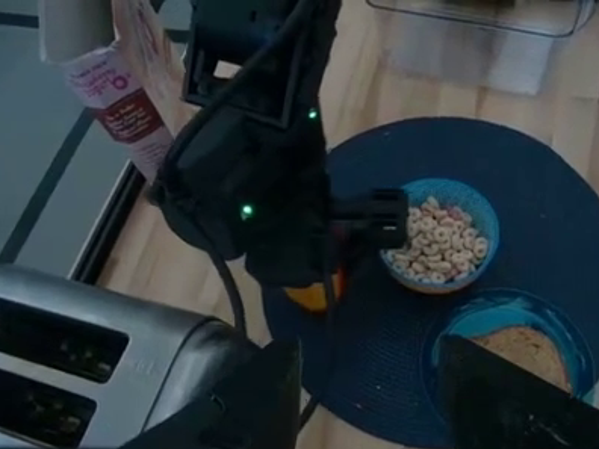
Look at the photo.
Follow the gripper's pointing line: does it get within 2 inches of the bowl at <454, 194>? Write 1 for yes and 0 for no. 0
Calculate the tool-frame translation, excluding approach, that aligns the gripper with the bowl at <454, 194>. right by 4.4 inches; down by 1.5 inches
